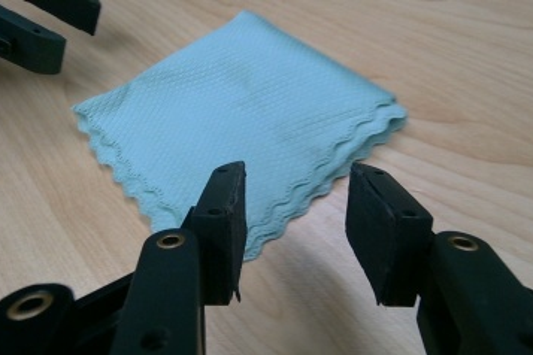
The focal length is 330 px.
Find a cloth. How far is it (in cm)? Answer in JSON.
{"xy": [248, 100], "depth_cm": 17.8}
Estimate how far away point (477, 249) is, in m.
0.065
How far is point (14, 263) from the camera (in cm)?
14.0
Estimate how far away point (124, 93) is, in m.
0.192
